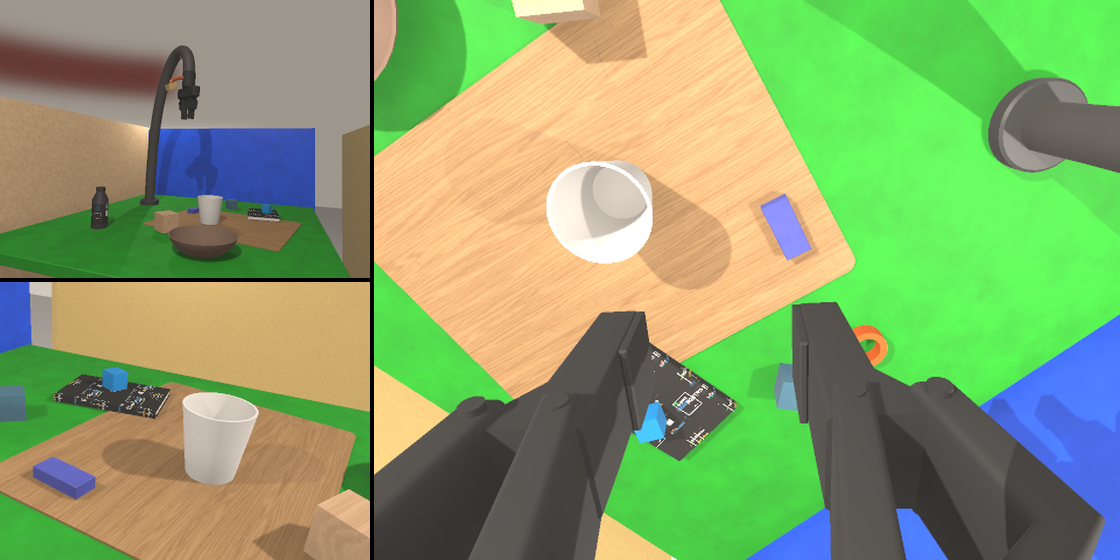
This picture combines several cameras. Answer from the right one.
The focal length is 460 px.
The gripper must shift which way to line up with the block at pixel (786, 227), left or right? Tell me briefly. Answer: Right.
How far do the fingertips need to slide left or right to match up with the cup? Report lengths in centimeters. Tell me briefly. Answer: My estimate is 15 cm to the left.
Where along the depth axis is the cup, counting from the camera? Report lengths in centimeters. Tell me briefly. Answer: It's 48 cm away.
If the hand keeps moving straight where it points, how far until the fingertips are level with the block at pixel (786, 227)? Report lengths in centimeters. Tell me briefly. Answer: About 36 cm, forward only.
